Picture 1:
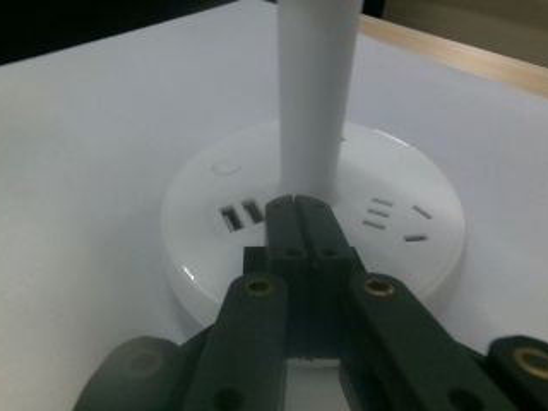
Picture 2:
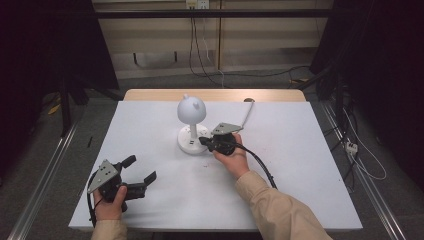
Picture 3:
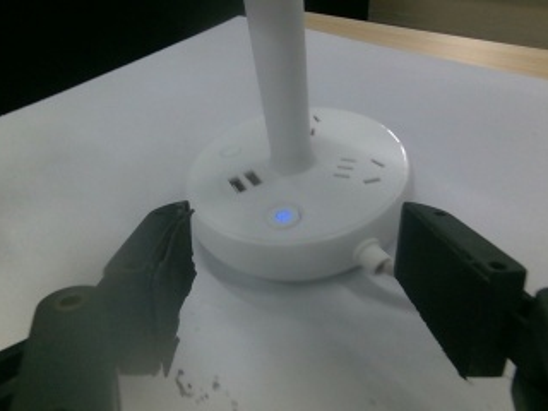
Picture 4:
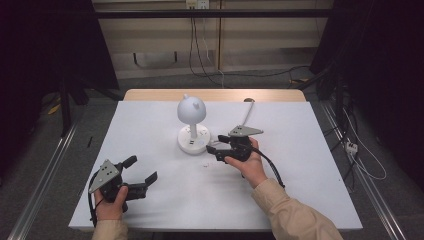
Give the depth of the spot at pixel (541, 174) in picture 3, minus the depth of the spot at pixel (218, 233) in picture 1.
0.072 meters
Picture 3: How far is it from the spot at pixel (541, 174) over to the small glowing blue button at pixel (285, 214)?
~0.145 meters
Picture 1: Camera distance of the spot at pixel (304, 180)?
~0.124 meters
